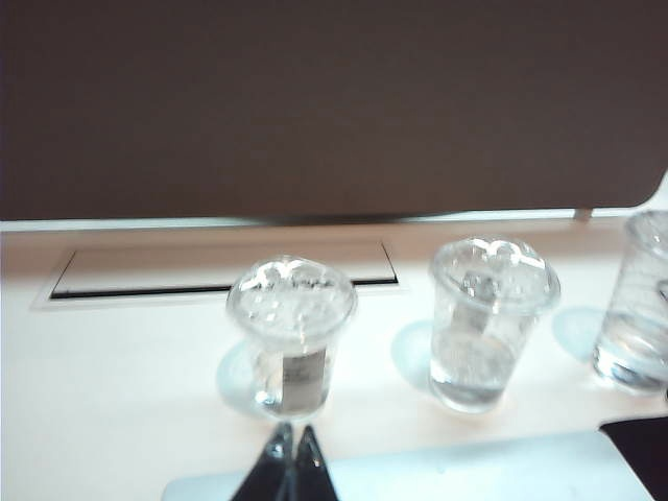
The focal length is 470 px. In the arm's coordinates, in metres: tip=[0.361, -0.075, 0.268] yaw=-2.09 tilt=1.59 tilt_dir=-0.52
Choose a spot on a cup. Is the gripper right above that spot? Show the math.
Cup: at (293, 334)
Spot straight below the gripper: below the picture
Offset right in the picture ≈ -0.021 m
Offset up in the picture ≈ 0.193 m
Picture right, in the arm's axes = (cos(yaw), sin(yaw)) = (cos(-2.09), sin(-2.09)) = (-0.496, -0.868)
Picture up, in the arm's axes = (-sin(yaw), cos(yaw)) = (0.868, -0.496)
Move = offset right * picture right + offset up * picture up = -0.021 * (-0.496, -0.868) + 0.193 * (0.868, -0.496) = (0.178, -0.078) m
New position = tip + move = (0.361, -0.075) + (0.178, -0.078) = (0.539, -0.153) m
Length of the move = sqrt(0.178^2 + (-0.078)^2) = 0.194 m
Lined up (within 0.02 m)? 0.194 >= 0.02, so no
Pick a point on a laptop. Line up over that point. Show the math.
Laptop: at (418, 473)
Spot straight below the gripper: below the picture
Offset right in the picture ≈ 0.069 m
Offset up in the picture ≈ 0.156 m
Picture right, in the arm's axes = (cos(yaw), sin(yaw)) = (cos(-2.09), sin(-2.09)) = (-0.496, -0.868)
Picture up, in the arm's axes = (-sin(yaw), cos(yaw)) = (0.868, -0.496)
Move = offset right * picture right + offset up * picture up = 0.069 * (-0.496, -0.868) + 0.156 * (0.868, -0.496) = (0.101, -0.137) m
New position = tip + move = (0.361, -0.075) + (0.101, -0.137) = (0.462, -0.212) m
Length of the move = sqrt(0.101^2 + (-0.137)^2) = 0.170 m
Lined up before moving (within 0.02 m)? 0.170 >= 0.02, so no
